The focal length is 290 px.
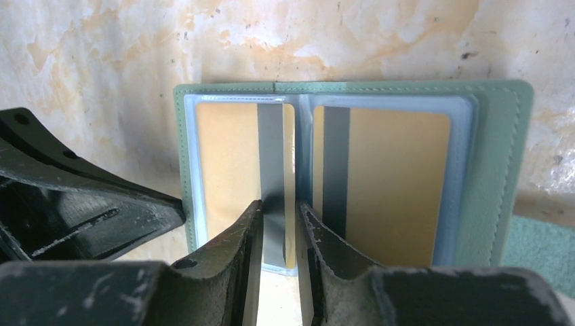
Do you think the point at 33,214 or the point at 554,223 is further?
the point at 33,214

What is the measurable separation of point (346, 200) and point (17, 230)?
0.171 meters

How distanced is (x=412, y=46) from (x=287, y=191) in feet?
0.265

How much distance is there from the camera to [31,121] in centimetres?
17.4

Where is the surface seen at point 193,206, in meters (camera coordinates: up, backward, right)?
(-0.024, -0.169, -0.054)

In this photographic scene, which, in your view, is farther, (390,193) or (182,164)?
(182,164)

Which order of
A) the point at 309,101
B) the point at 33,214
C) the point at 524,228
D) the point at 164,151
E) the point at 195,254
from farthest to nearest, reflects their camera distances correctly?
the point at 164,151, the point at 33,214, the point at 309,101, the point at 524,228, the point at 195,254

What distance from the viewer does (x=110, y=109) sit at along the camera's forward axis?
0.231 metres

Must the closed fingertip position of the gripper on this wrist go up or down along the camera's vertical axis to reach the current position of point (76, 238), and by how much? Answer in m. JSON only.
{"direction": "down", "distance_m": 0.022}

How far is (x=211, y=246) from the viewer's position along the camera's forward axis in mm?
87

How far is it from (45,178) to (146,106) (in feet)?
0.256

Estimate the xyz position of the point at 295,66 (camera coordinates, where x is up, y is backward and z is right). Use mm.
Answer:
(46, -138, 4)

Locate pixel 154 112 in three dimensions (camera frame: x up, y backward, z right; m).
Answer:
(0.037, -0.203, -0.093)

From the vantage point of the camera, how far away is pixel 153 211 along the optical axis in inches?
6.47

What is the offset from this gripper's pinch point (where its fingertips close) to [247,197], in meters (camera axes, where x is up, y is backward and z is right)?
(0.003, -0.004, -0.017)

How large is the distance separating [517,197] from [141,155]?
22.9 cm

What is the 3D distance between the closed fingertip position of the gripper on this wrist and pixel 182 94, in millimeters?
86

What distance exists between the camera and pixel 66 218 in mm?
162

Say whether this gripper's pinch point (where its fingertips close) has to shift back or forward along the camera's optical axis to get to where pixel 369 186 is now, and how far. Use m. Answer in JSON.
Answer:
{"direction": "back", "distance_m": 0.024}

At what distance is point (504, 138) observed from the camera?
99mm

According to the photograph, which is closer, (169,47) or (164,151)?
(169,47)

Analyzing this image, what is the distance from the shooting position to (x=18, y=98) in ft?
1.078

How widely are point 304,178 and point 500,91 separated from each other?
0.274 ft

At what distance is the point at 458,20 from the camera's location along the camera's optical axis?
3.98 inches

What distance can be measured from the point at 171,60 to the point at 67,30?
132mm

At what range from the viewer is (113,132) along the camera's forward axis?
0.779ft

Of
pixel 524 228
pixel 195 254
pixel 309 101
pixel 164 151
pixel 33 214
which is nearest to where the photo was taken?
pixel 195 254
